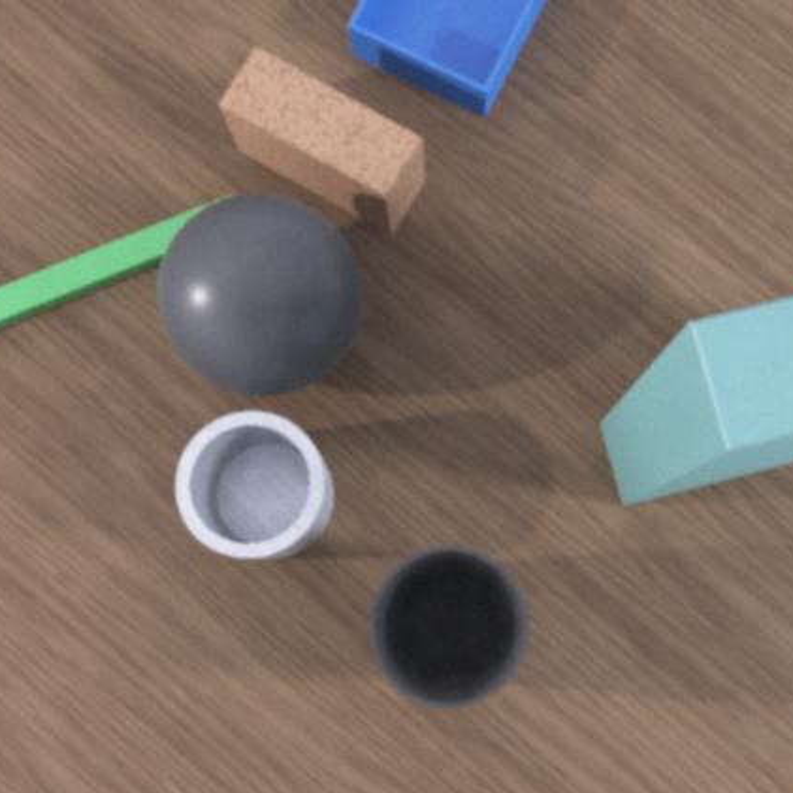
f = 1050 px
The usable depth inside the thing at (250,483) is 0.036 meters.
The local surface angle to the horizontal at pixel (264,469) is 0°.
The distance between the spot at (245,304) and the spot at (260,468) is 0.073 meters.
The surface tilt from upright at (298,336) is 41°.
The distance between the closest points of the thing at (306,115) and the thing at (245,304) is 0.016 meters.
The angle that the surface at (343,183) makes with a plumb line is 1°.
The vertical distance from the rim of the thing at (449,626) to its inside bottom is 0.054 meters.
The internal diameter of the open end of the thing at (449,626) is 0.045 meters.
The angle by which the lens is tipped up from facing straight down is 11°.
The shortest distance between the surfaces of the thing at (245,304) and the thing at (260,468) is 0.007 meters.
